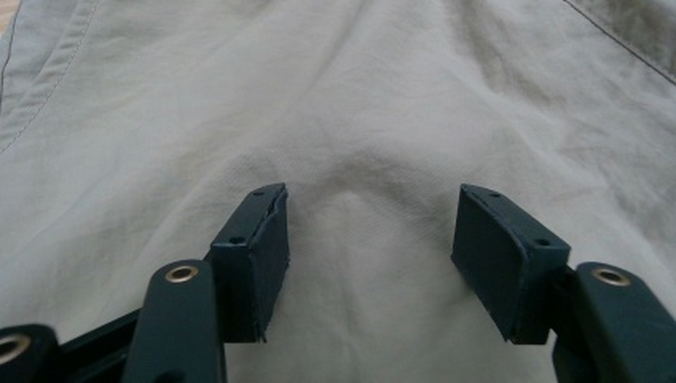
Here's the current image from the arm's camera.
Question: What's the front-to-back distance from pixel (x=86, y=361) to the cloth at (x=351, y=112), relative to the camera in centimeters?
Answer: 8.7

Question: What's the depth of pixel (x=609, y=260) in this frame in centimeters?
Answer: 11.2

Question: Judging from the image, how far is pixel (x=145, y=139) from pixel (x=609, y=260) in centimeters?
Answer: 18.0

Question: how far away is pixel (x=145, y=139) from the camera in this shot
(Unit: centimeters)
Answer: 14.7

Question: Report the depth value at pixel (x=298, y=358). (Unit: centimeters)
Answer: 9.7

Question: Is it pixel (x=474, y=276) or pixel (x=373, y=256) that's farther from the camera?
Answer: pixel (x=373, y=256)

Question: Checking: how far is pixel (x=584, y=182) from my camera right now in centimeters?
Answer: 13.3

